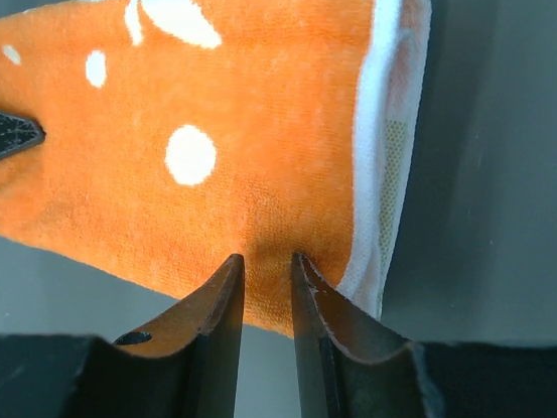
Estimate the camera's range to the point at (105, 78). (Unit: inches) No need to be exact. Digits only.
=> 7
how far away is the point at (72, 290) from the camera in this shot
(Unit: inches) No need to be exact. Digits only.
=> 10
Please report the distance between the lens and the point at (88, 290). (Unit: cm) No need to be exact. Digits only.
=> 23
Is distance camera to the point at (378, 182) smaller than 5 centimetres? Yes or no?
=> No
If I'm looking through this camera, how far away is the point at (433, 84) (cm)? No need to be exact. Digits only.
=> 12
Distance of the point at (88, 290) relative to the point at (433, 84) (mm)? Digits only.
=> 215
